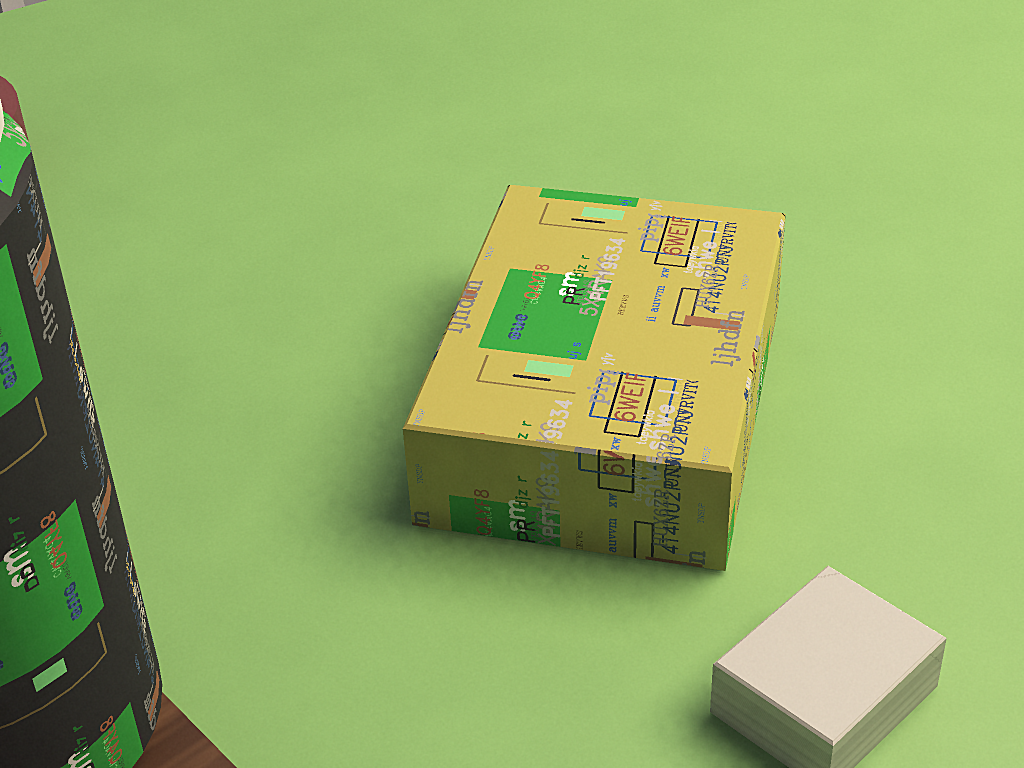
1. What's the distance from my viewpoint to the surface at (492, 417)?
(1) 354 millimetres
(2) 501 millimetres
1
2. Please identify which of the block at (826, 674) and the surface at (859, 143) is nearest the camera.
(1) the surface at (859, 143)
(2) the block at (826, 674)
2
3. Okay, the surface at (138, 712) versus the surface at (582, 329): which one's closer to the camera?
(1) the surface at (582, 329)
(2) the surface at (138, 712)
2
4. depth from camera for the box at (600, 377)
(1) 601 millimetres
(2) 362 millimetres
2
5. How far back from the lens is the surface at (21, 171)?
(1) 252 millimetres
(2) 498 millimetres
1
